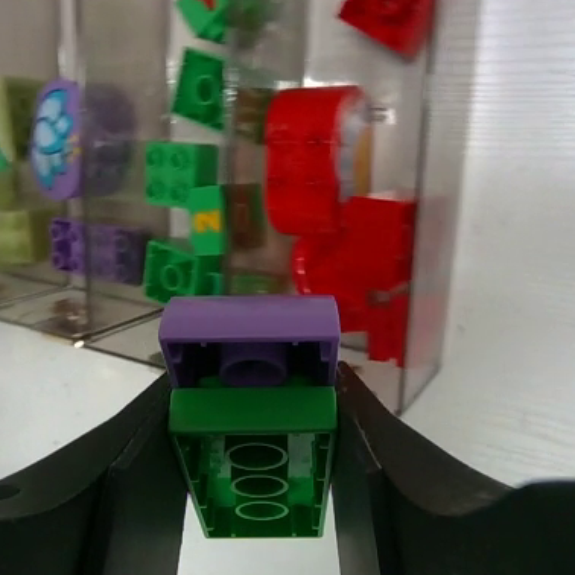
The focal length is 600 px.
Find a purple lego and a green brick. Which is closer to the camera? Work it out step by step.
Purple lego: at (241, 339), depth: about 10.9 cm
Green brick: at (177, 168), depth: about 29.2 cm
Comparison: 10.9 < 29.2
Answer: purple lego
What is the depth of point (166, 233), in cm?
33.1
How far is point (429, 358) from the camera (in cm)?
26.9
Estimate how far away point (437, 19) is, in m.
0.240
